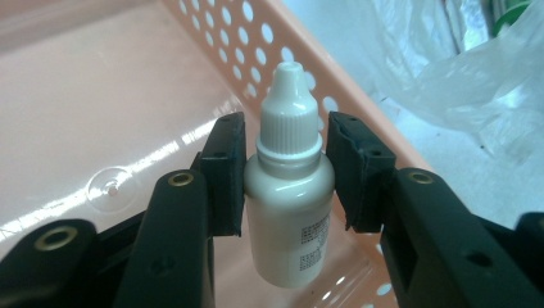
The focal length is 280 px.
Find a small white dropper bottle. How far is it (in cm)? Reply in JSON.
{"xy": [289, 198], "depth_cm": 8.8}
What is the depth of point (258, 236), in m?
0.099
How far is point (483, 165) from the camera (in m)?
0.213
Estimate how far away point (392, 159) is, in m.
0.076
